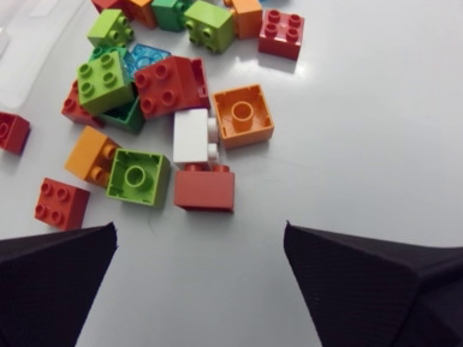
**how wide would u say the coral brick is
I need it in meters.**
0.021

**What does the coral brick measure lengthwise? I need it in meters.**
0.031

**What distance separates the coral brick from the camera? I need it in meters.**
0.142

